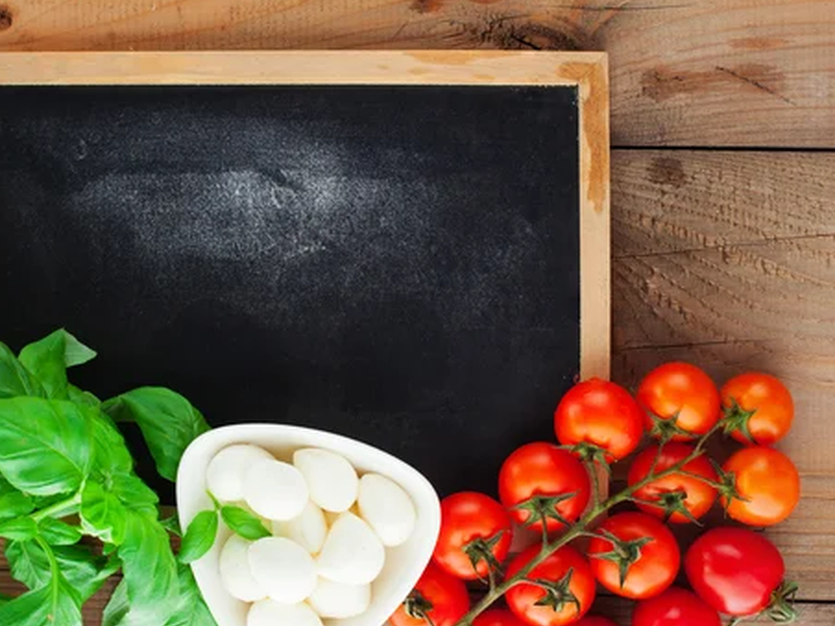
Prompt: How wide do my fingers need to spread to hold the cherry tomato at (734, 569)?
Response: 1.7 inches

